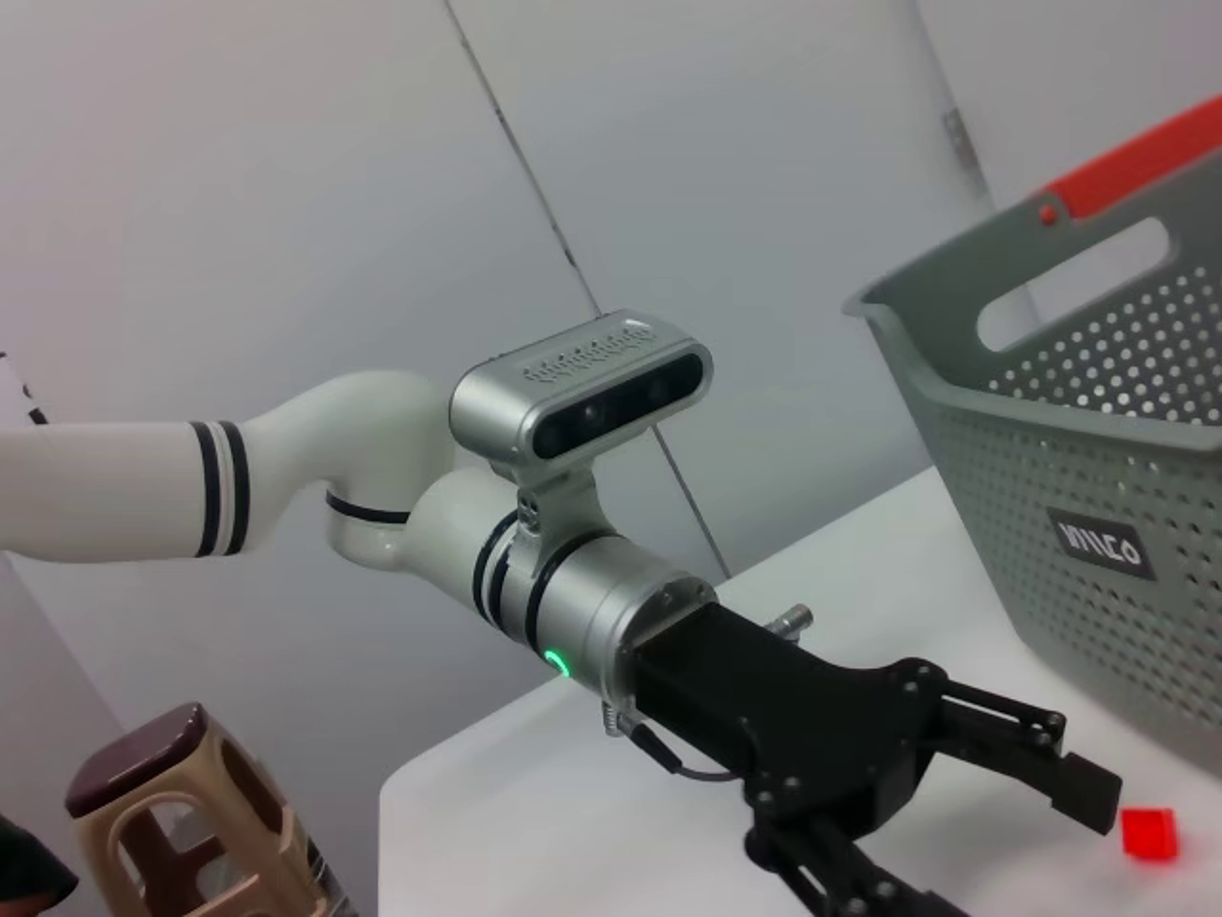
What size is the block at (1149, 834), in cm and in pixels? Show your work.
True size ~ 1.9 cm
Endpoints: (1149, 807), (1149, 864)
Size in pixels = 864 - 807 = 57 px
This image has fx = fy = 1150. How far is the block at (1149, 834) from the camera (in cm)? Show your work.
Depth = focal length * true size / size in pixels = 1150 * 1.9 / 57 = 38.3 cm
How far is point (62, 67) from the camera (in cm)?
75.8
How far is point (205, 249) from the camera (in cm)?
80.0
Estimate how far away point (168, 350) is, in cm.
81.5
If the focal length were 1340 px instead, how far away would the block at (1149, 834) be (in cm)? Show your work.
Depth = focal length * true size / size in pixels = 1340 * 1.9 / 57 = 44.7 cm
